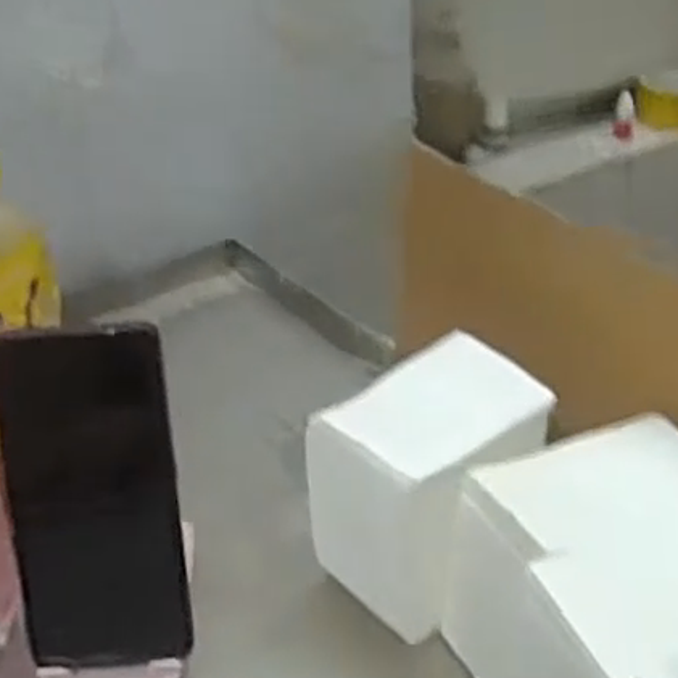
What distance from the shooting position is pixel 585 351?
1.724ft

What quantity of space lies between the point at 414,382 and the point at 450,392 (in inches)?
0.76

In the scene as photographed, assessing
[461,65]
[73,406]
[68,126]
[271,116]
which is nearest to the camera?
[73,406]

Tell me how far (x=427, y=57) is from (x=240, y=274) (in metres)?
0.34

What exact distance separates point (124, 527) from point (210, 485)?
0.13 metres

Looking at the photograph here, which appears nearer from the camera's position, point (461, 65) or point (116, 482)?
point (116, 482)

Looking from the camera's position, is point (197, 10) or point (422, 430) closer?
point (422, 430)

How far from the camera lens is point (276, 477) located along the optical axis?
0.62 metres

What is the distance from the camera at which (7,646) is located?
544 mm

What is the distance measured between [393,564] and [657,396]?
0.15 meters

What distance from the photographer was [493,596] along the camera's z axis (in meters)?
0.48

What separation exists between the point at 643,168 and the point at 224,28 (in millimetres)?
561

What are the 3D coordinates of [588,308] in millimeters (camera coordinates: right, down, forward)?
(121, -15, 519)

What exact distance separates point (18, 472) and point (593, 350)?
0.28 meters

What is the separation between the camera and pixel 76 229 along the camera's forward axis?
29.89 inches

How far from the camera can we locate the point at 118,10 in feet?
2.39

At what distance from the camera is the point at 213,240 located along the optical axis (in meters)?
0.83

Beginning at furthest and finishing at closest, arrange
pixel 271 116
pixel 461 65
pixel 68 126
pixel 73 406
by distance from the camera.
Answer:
pixel 461 65 → pixel 271 116 → pixel 68 126 → pixel 73 406

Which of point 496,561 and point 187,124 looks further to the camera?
point 187,124

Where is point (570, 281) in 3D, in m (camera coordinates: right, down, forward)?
(0.113, -0.029, 0.522)

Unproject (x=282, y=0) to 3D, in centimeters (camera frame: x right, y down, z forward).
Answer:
(-4.3, -26.0, 79.9)

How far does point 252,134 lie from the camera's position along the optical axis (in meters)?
0.82

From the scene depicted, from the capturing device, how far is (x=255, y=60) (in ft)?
2.64
